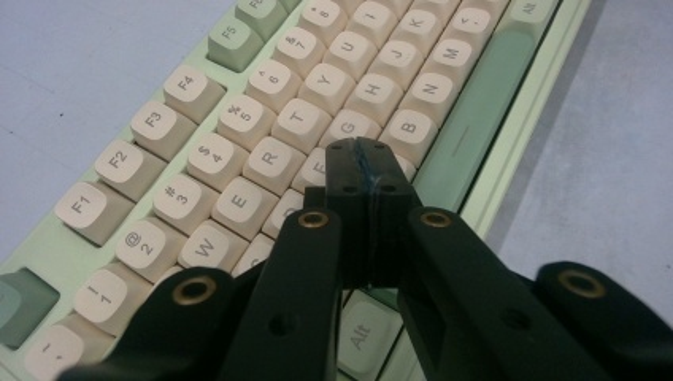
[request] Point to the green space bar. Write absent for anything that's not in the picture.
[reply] (469,130)
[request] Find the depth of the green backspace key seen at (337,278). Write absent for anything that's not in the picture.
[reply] absent
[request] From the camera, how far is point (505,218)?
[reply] approximately 0.134 m
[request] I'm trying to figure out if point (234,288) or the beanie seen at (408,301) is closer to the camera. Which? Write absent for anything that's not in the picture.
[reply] absent
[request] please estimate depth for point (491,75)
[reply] approximately 0.128 m
